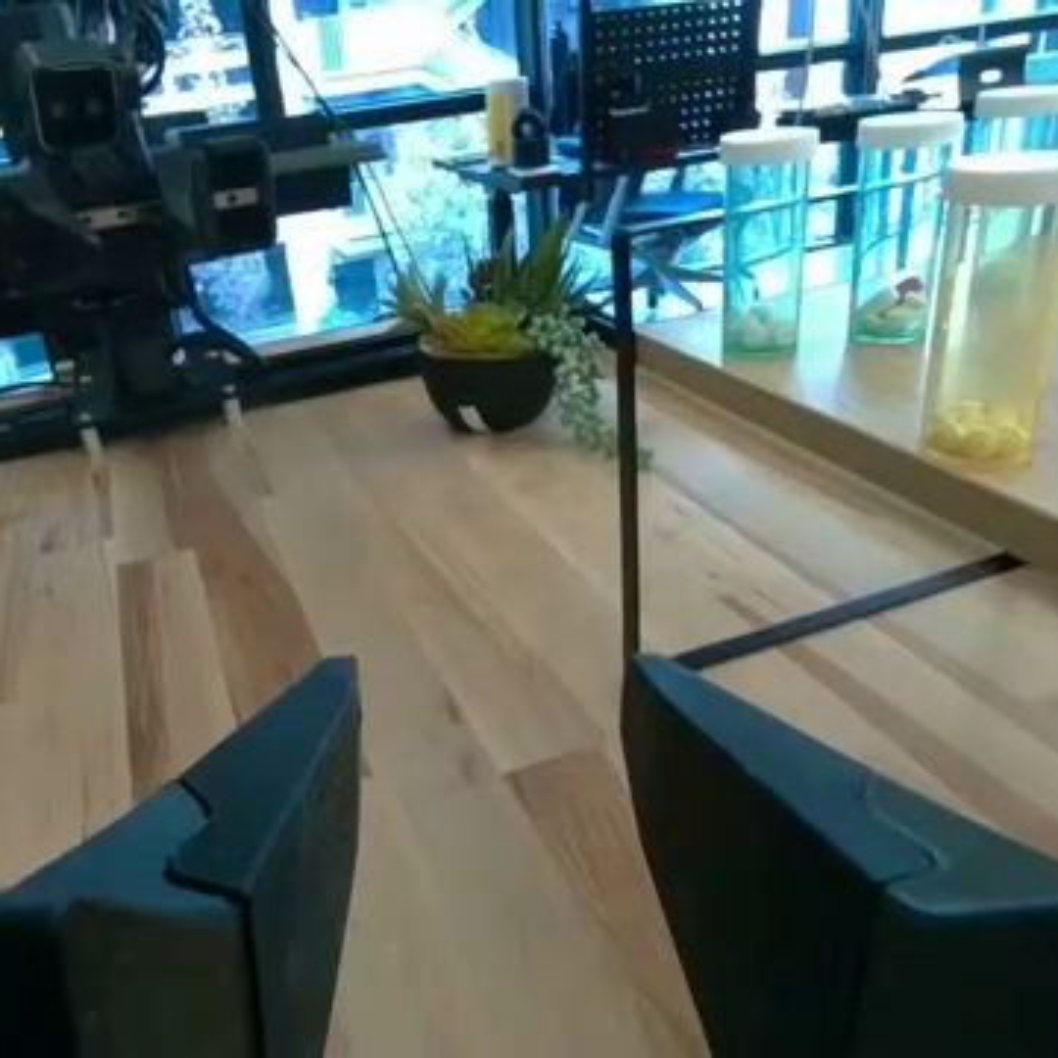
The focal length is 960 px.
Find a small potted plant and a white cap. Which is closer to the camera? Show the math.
Small potted plant: at (509, 348), depth ≈ 61.7 cm
White cap: at (1033, 177), depth ≈ 17.7 cm
Comparison: 17.7 < 61.7
Closer: white cap
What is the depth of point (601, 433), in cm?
61.5
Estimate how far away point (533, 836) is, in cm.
32.7
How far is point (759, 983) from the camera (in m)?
0.075
